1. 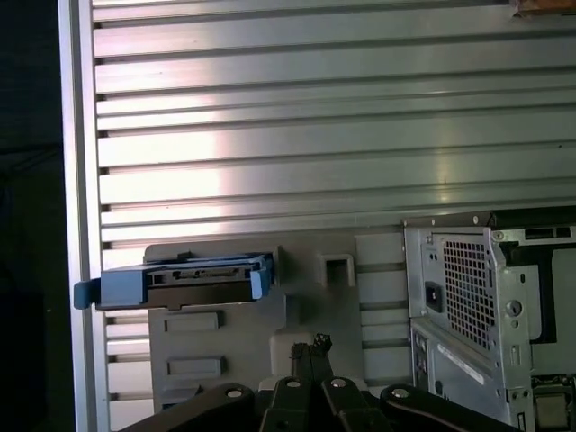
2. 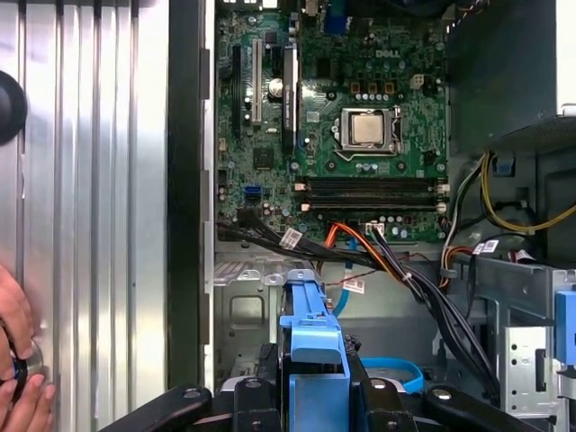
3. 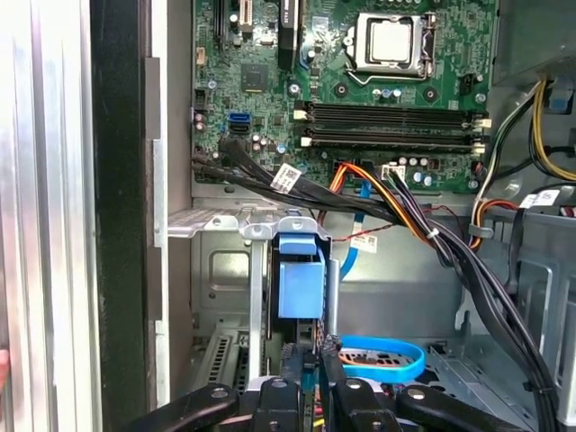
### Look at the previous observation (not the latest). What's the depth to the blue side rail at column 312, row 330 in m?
0.126 meters from the camera.

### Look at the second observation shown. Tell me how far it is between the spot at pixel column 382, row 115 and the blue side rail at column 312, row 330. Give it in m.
That's roughly 0.304 meters.

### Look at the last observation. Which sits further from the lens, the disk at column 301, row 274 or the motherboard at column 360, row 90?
It's the motherboard.

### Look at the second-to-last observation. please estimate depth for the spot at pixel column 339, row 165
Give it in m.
Depth: 0.376 meters.

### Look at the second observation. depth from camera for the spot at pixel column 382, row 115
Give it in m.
Somewhere near 0.374 meters.

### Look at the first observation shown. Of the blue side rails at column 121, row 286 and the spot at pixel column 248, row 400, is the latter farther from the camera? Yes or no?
No

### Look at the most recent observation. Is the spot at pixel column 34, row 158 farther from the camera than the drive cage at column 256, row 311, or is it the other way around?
The spot at pixel column 34, row 158.

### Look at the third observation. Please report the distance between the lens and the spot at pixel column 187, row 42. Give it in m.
That's 0.270 meters.

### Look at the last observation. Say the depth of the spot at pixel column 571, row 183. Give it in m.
Estimated at 0.260 meters.

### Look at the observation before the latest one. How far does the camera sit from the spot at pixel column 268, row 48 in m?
About 0.365 meters.

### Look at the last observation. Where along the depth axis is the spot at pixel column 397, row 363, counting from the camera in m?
It's 0.308 meters away.

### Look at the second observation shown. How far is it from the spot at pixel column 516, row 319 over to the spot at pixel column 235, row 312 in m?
The distance is about 0.259 meters.

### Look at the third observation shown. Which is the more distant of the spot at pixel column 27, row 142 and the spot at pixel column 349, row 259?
The spot at pixel column 27, row 142 is the farther one.

